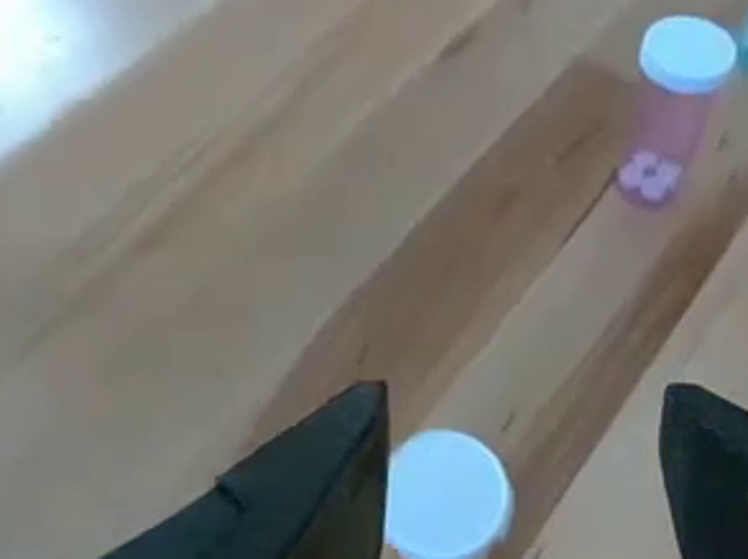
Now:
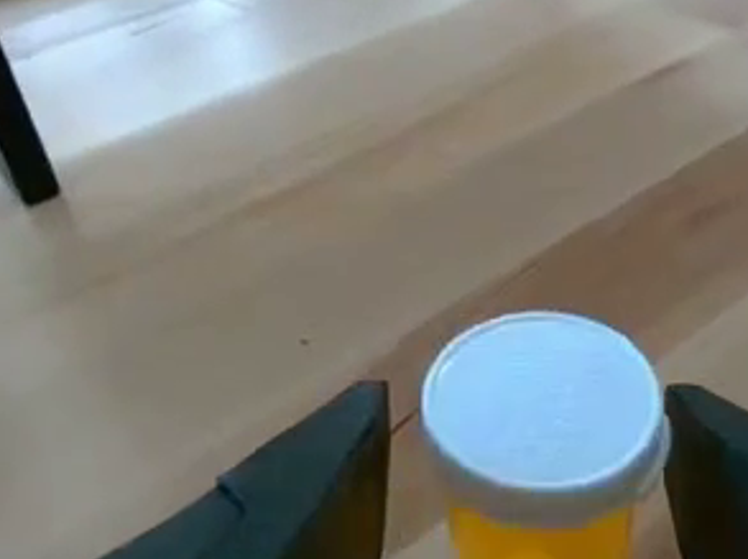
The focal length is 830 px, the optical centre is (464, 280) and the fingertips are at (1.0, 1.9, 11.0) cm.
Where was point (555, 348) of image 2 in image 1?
[433, 459]
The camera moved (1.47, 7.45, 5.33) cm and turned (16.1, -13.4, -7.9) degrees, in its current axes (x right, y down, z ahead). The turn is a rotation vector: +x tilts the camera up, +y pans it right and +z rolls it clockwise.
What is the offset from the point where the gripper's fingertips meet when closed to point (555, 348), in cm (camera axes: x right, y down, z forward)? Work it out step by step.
Match in image 1: (433, 459)
Lens distortion: small
Without the rotation = (433, 459) rotated by (-16.1, 13.4, 7.9) degrees = (592, 739)
Disparity in y = 739 − 348 = 391 px
Pixels from centre = 739 − 280 = 459 px
Depth = (focal length × move down − pixels from centre × move ahead) / disparity = (830 × 7.45 − 459 × 5.33) / 391 = (6183.5 − 2446.47) / 391 = 3737.03 / 391 = 9.6 cm
Right of the camera = (x − centre x) × depth / focal length = (555 − 464) × 9.6 / 830 = 1.1 cm
Down from the camera = (y − centre y) × depth / focal length = (348 − 280) × 9.6 / 830 = 0.8 cm
From the fingertips = (right, down, depth) − fingertips = (1.1, 0.8, 9.6) − (1.0, 1.9, 11.0) = (0.1, -1.1, -1.4) cm
Would the fingertips close on that exact spot? maybe
